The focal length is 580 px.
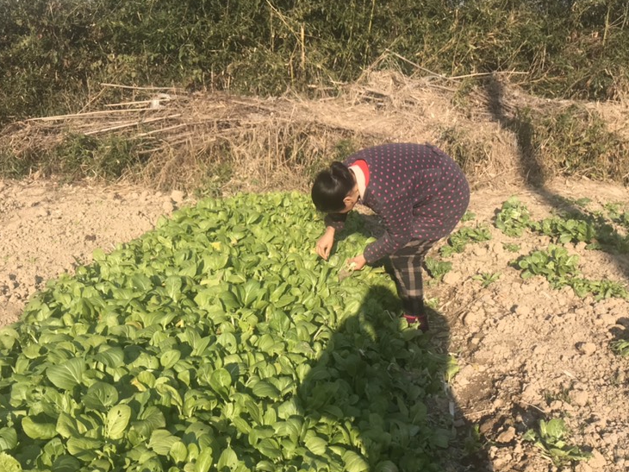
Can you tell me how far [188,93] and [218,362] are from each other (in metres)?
5.99

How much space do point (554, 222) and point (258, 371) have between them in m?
3.38

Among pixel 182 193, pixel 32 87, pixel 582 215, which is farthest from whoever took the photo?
pixel 32 87

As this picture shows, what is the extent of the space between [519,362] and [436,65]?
5.89m

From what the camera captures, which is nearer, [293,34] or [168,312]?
[168,312]

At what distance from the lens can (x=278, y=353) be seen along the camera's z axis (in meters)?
2.98

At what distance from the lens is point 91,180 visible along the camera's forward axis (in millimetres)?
7343

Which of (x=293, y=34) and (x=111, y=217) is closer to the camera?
(x=111, y=217)

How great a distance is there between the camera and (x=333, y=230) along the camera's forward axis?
13.5 ft

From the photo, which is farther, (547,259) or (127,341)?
(547,259)

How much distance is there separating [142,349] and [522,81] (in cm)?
722

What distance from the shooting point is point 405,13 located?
8415mm

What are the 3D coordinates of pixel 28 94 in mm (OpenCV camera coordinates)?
(-3936, -1946, 8055)

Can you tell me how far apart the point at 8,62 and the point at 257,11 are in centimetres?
346

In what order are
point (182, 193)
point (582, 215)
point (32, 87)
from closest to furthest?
point (582, 215), point (182, 193), point (32, 87)

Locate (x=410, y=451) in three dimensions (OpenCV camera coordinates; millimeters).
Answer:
(438, 983, 2641)

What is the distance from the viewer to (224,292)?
332 centimetres

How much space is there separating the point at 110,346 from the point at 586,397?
99.1 inches

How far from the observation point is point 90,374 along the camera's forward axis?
2.63 metres

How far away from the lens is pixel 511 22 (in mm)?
8309

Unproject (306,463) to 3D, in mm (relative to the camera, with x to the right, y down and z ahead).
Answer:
(-33, 907, 2306)

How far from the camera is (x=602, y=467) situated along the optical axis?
2.72 metres

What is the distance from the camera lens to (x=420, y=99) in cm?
779
